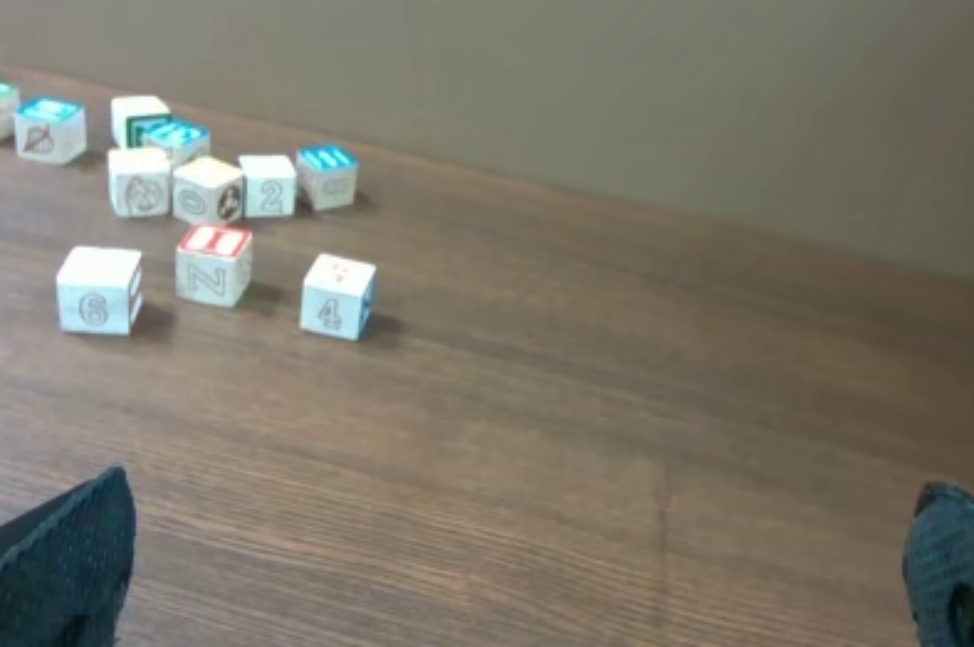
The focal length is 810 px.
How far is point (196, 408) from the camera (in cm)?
34.5
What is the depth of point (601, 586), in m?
0.305
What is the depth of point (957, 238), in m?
0.625
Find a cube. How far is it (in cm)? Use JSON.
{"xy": [97, 277], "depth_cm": 36.3}
